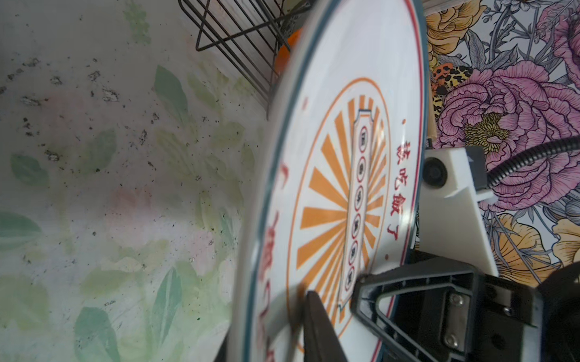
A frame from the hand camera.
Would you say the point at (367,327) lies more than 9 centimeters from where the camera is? yes
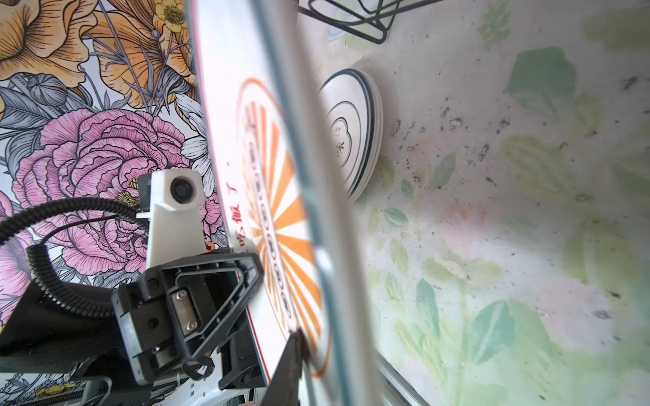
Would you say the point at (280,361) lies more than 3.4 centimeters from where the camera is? yes
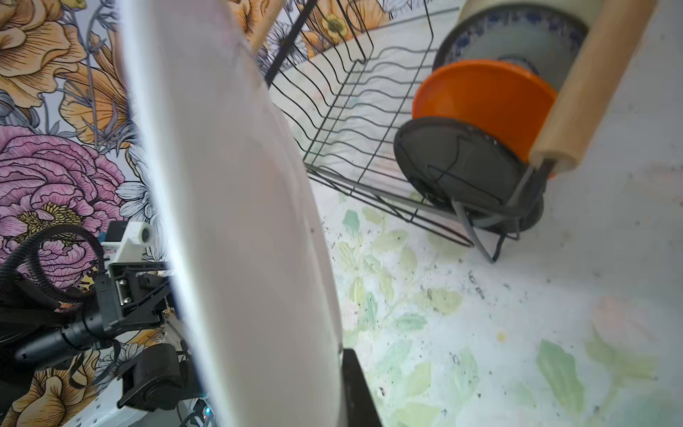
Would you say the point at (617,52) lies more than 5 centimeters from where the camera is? yes
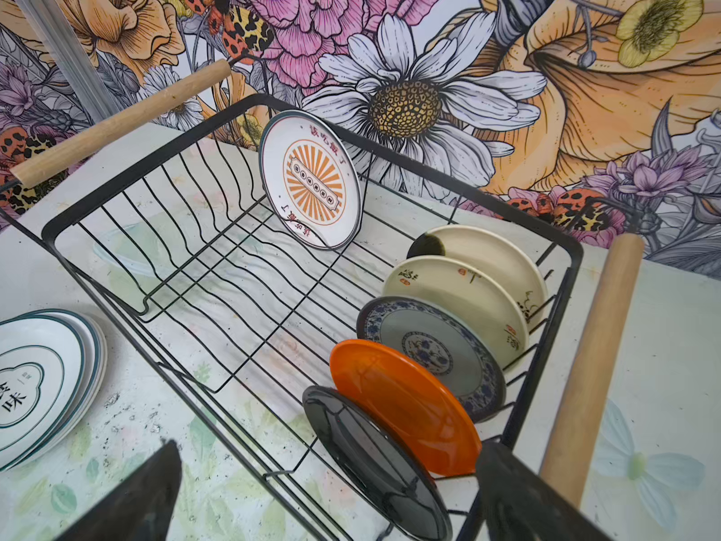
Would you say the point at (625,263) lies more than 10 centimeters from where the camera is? yes
